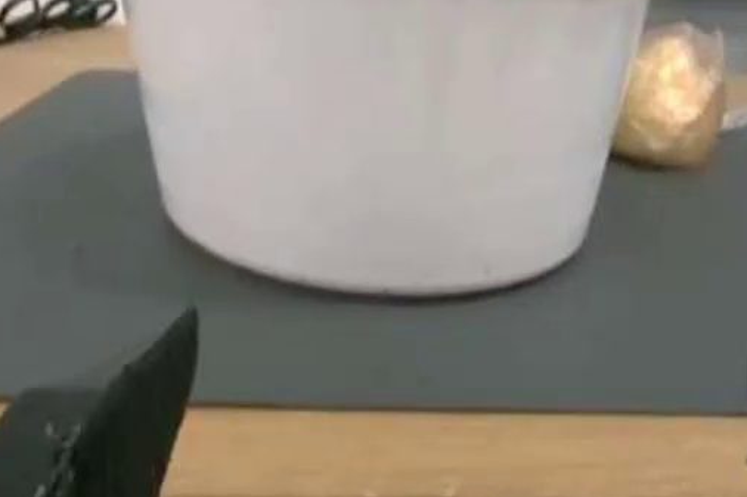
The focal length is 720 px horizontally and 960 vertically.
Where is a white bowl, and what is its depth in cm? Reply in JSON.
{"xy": [384, 99], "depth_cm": 23.7}
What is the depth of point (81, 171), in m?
0.362
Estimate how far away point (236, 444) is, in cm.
20.8
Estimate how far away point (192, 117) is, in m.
0.258
